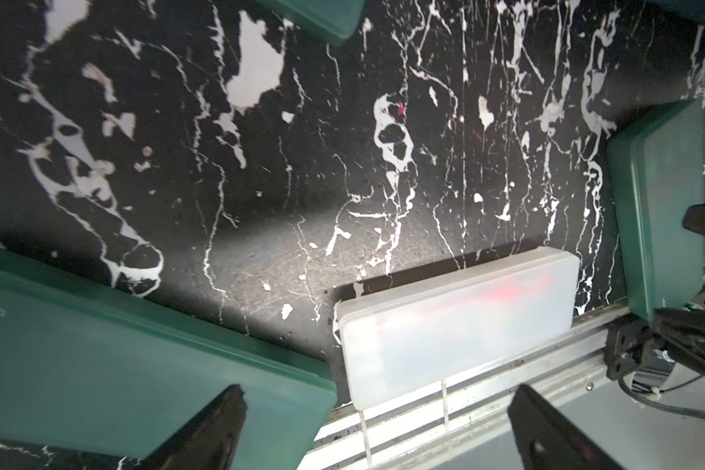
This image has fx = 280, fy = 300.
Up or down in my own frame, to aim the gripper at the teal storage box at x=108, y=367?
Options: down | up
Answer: down
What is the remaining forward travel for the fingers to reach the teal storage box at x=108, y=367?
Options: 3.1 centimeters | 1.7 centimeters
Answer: 3.1 centimeters
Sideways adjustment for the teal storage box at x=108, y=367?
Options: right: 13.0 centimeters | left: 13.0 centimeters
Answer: left: 13.0 centimeters
